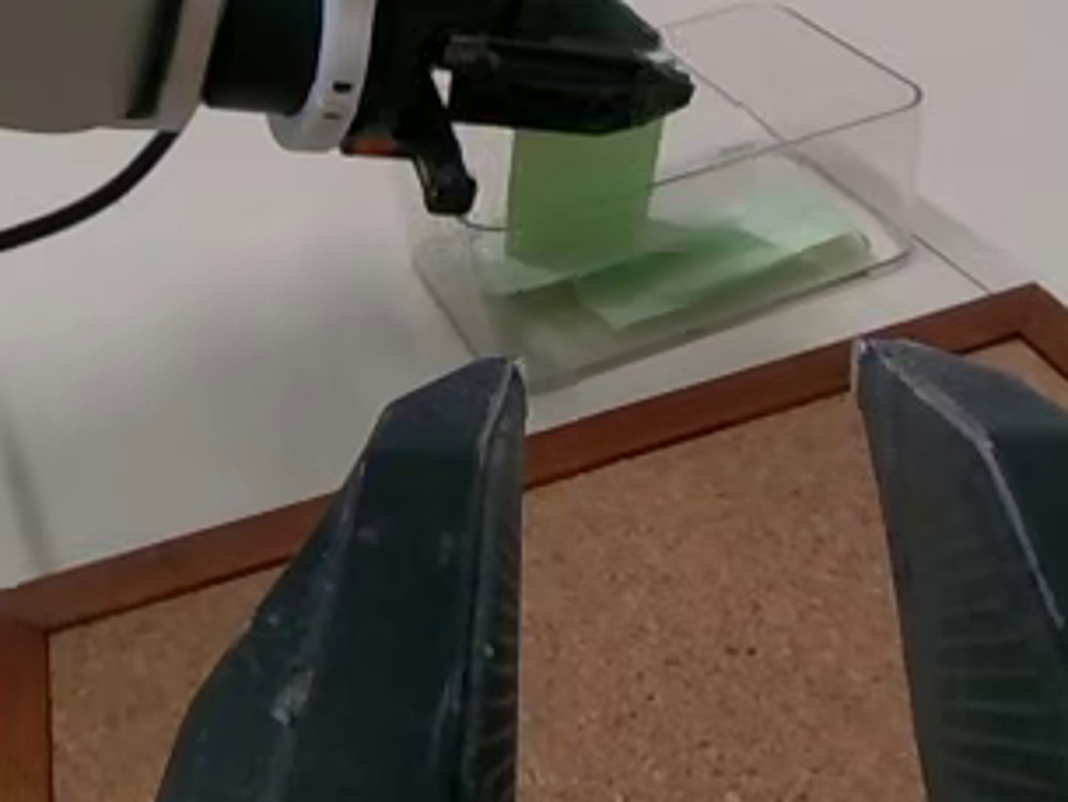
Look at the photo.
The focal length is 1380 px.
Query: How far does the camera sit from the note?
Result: 40.3cm
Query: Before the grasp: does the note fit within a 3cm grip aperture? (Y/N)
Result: N
